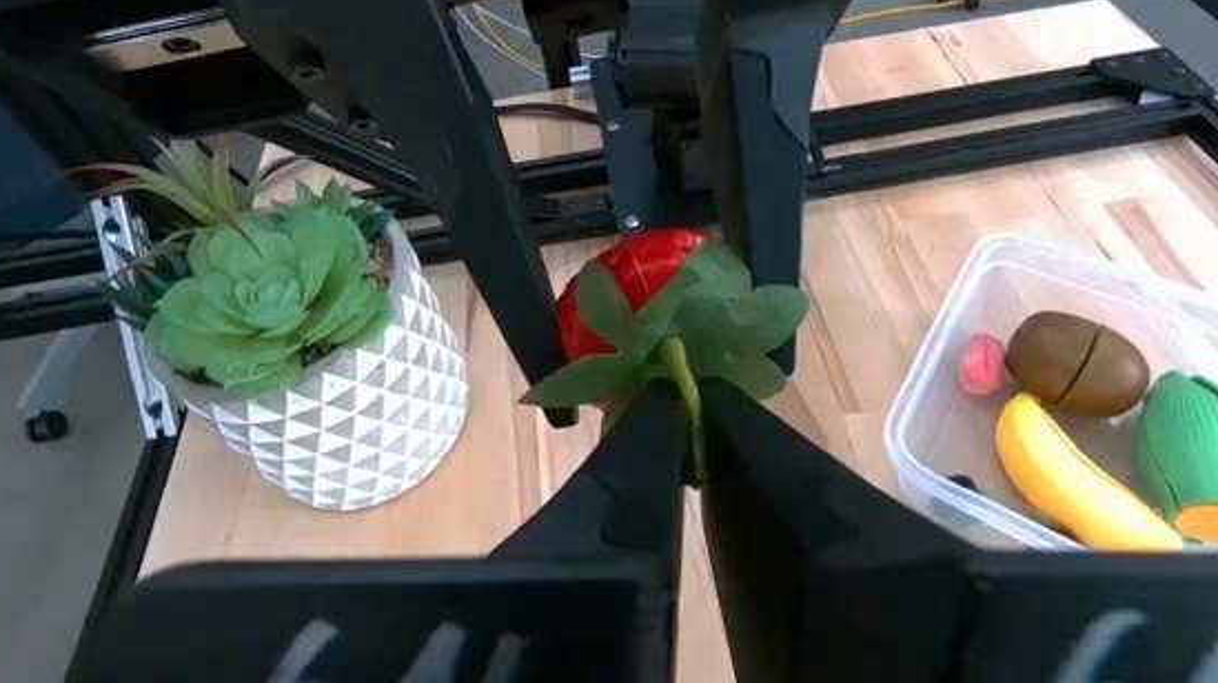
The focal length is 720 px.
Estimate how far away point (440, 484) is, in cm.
40.9
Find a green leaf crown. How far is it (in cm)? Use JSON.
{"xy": [684, 331], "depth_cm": 11.0}
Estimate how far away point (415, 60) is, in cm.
10.8
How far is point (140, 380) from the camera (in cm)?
44.6
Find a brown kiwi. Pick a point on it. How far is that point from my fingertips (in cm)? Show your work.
Where the fingertips would meet: at (697, 407), depth ≈ 10.9 cm
Brown kiwi: at (1077, 355), depth ≈ 36.6 cm
Forward = object depth - fingertip depth = 36.6 - 10.9 = 25.7 cm
Right of the fingertips ≈ 22.0 cm
Down from the fingertips ≈ 1.8 cm
Total distance = √(forward² + right² + down²) = √(25.7² + 22.0² + 1.8²) = 33.9 cm
